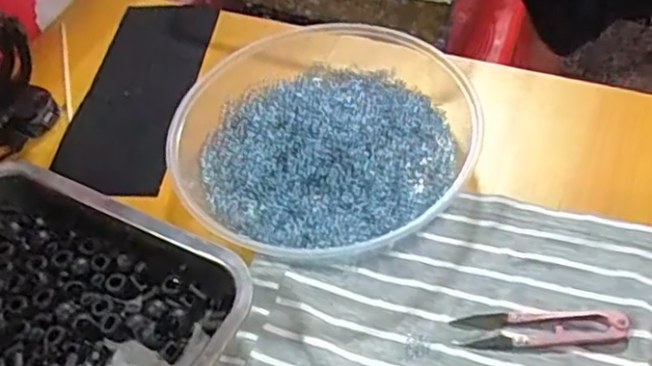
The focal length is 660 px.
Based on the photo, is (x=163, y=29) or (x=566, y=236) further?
(x=163, y=29)

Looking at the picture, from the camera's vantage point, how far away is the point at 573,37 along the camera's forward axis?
1102 millimetres

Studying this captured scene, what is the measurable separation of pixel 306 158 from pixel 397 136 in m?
0.072

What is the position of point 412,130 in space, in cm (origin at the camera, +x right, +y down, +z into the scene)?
(6.6, -4.0, 50.2)

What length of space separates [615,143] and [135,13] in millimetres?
469

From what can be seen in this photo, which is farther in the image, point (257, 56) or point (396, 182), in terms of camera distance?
point (257, 56)

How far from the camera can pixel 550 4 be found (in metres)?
1.013

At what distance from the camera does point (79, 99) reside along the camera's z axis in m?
0.595

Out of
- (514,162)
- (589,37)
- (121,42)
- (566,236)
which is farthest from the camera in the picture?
(589,37)

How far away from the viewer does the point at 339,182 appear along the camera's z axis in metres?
0.478

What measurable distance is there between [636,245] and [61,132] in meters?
0.463

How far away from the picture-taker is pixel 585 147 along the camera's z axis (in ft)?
1.747

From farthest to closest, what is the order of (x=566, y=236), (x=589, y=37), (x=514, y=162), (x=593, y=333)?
(x=589, y=37) → (x=514, y=162) → (x=566, y=236) → (x=593, y=333)

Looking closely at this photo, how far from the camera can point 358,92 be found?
1.760ft

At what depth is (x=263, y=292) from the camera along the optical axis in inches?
17.35

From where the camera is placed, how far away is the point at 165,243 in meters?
0.437

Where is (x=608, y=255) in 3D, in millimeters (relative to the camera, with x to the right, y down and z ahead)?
(187, 48, 436)

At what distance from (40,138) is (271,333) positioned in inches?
11.28

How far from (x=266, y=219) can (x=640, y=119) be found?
1.000ft

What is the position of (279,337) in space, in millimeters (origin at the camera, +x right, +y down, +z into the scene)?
(-30, 100, 425)

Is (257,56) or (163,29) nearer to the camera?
(257,56)

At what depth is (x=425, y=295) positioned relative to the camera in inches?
17.03

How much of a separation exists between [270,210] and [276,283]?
0.183 ft
